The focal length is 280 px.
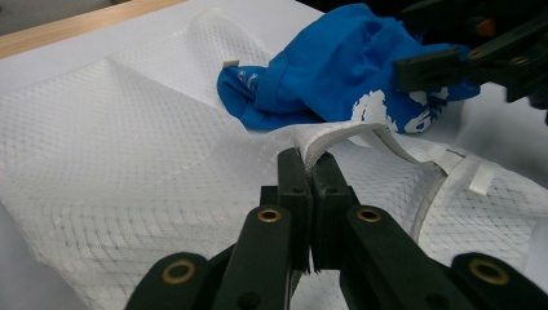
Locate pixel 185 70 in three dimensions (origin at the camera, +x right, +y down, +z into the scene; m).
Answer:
(-0.093, -0.089, 0.292)

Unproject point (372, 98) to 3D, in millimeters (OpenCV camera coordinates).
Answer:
(80, -46, 227)

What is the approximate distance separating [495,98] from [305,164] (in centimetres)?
30.5

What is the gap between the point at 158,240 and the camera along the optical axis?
0.576 ft

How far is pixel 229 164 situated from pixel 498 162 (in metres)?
0.23

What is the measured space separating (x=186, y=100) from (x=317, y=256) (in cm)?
22.2

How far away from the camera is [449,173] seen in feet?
0.72

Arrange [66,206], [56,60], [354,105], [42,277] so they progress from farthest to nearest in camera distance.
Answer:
[56,60]
[354,105]
[66,206]
[42,277]

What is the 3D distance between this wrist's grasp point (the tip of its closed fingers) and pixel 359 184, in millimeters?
116

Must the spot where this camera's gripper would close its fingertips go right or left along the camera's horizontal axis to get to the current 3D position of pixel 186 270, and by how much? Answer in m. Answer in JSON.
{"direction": "left", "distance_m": 0.028}

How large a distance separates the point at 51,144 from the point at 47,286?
0.378ft

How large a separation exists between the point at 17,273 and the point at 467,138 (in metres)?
0.35

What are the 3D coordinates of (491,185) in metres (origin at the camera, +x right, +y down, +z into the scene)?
(0.158, 0.022, 0.203)

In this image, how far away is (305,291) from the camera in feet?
0.53

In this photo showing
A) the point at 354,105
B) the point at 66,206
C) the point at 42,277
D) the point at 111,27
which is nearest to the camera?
the point at 42,277

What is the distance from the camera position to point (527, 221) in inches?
7.58

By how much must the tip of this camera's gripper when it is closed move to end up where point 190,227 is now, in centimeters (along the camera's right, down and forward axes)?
(-6.4, 4.0, 6.9)

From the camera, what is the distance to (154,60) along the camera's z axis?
0.30 meters

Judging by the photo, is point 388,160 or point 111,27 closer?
point 388,160

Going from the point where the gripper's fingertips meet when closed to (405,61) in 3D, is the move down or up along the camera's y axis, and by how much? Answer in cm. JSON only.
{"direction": "up", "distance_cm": 7.0}

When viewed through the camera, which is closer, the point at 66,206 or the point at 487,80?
the point at 487,80

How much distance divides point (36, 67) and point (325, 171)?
0.33 meters

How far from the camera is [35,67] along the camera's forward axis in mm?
276

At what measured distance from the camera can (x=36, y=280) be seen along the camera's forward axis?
0.15 meters

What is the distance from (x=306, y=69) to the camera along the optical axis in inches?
8.72

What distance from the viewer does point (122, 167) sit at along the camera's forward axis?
21.0 centimetres
